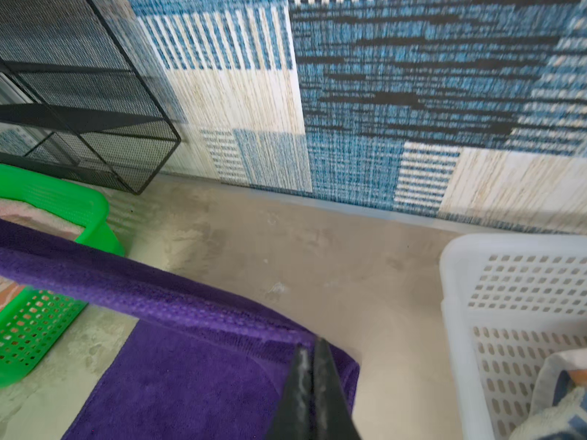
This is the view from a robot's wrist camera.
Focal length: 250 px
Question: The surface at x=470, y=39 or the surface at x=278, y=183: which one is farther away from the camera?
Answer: the surface at x=278, y=183

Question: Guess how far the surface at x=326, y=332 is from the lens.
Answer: 30cm

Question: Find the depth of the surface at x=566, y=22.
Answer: 19cm

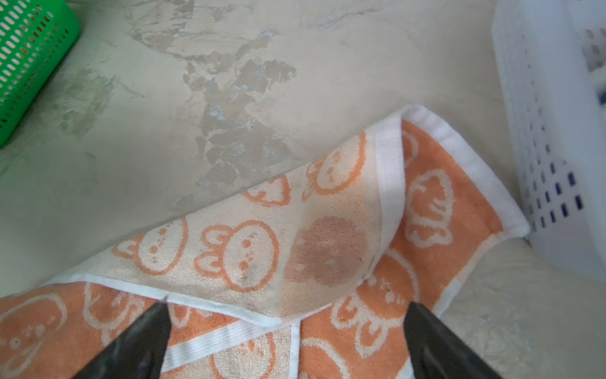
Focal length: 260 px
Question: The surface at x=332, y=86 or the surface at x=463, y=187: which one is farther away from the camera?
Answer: the surface at x=332, y=86

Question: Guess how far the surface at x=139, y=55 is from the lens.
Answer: 30cm

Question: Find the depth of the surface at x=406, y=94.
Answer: 24cm

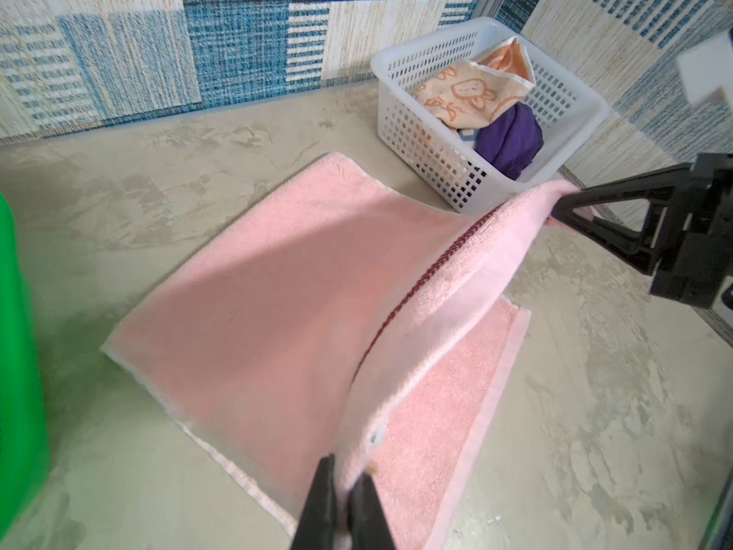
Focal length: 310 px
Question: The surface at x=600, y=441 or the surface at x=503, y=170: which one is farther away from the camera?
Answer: the surface at x=503, y=170

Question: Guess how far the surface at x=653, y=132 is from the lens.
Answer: 52cm

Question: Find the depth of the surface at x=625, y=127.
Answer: 54cm

